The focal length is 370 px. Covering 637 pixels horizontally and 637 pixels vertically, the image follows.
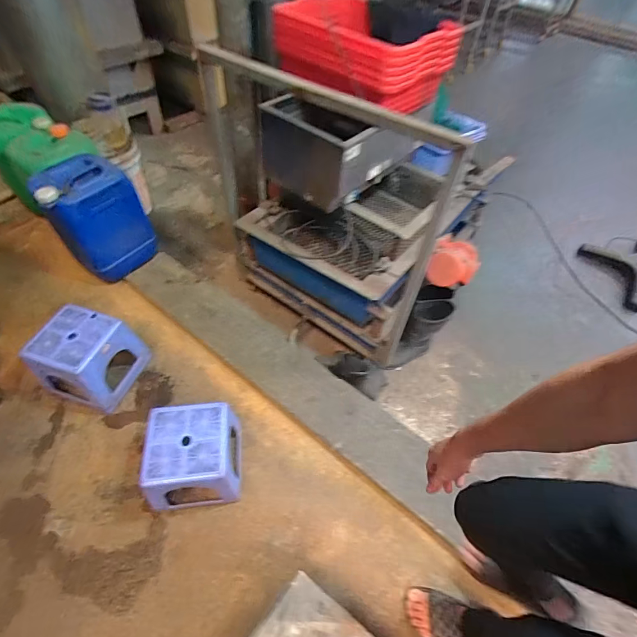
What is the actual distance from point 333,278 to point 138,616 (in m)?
1.089

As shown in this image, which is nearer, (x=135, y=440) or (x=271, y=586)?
(x=271, y=586)

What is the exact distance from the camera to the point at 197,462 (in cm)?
97.8

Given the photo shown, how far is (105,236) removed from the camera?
4.798 feet

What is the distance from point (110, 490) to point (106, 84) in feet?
6.718

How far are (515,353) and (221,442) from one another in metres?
1.347

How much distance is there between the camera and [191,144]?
2574 mm

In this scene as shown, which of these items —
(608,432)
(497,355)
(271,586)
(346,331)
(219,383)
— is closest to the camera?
(608,432)

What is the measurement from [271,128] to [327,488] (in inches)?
44.01

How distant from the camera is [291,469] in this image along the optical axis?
117.1 cm

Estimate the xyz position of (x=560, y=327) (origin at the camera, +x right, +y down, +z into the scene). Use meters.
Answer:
(1.168, 0.045, 1.778)

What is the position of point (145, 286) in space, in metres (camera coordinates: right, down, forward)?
(-0.733, -0.137, 1.561)

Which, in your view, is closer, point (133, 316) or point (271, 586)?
point (271, 586)

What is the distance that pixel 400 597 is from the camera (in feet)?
3.246

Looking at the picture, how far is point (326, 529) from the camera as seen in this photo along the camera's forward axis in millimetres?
1079

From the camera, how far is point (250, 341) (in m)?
1.416

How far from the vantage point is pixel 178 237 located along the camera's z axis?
2.007 meters

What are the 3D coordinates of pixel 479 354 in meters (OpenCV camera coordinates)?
(0.725, 0.163, 1.659)

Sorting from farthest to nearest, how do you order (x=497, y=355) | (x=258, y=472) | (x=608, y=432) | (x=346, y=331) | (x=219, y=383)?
(x=497, y=355) → (x=346, y=331) → (x=219, y=383) → (x=258, y=472) → (x=608, y=432)

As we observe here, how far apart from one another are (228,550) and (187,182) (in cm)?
201.4

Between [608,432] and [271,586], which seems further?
[271,586]

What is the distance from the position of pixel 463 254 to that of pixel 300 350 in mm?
727

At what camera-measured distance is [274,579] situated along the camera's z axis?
3.272ft
